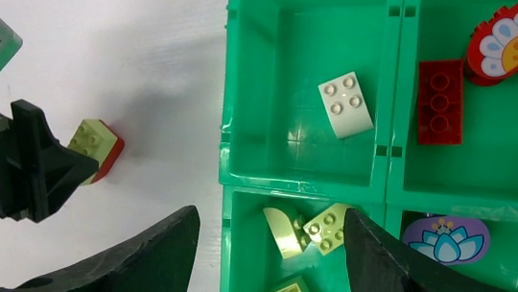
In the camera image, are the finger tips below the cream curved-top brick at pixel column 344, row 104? Yes.
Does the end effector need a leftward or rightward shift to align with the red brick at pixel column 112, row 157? left
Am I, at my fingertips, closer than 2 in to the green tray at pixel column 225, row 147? No.
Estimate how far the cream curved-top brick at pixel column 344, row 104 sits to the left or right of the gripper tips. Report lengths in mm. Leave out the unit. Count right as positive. 54
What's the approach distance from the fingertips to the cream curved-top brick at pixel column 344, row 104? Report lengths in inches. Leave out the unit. 6.0
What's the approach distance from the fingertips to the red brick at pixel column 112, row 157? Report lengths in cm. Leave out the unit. 17.5
